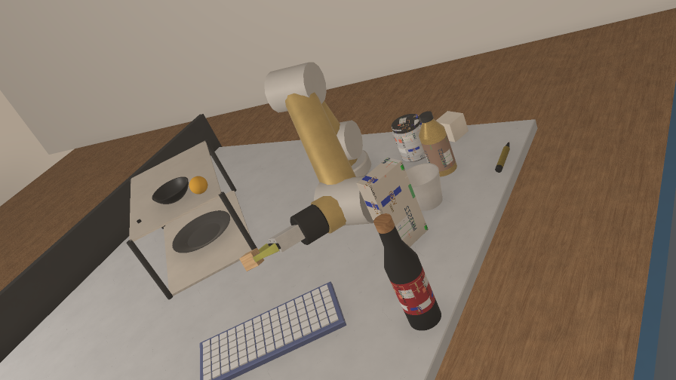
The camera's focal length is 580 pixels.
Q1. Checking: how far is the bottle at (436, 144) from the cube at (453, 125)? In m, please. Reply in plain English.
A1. I'd say 0.16 m.

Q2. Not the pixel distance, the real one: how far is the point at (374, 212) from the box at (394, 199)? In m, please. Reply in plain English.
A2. That's roughly 0.05 m.

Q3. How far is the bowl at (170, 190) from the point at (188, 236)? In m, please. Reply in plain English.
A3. Roughly 0.21 m in a straight line.

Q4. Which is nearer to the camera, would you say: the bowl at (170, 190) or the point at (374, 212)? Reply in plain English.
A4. The point at (374, 212) is closest.

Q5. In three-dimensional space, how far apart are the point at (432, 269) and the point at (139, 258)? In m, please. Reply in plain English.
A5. Roughly 0.67 m in a straight line.

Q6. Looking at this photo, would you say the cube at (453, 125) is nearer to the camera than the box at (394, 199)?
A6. no

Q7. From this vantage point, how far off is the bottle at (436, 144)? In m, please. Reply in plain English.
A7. The bottle at (436, 144) sits about 1.34 m away.

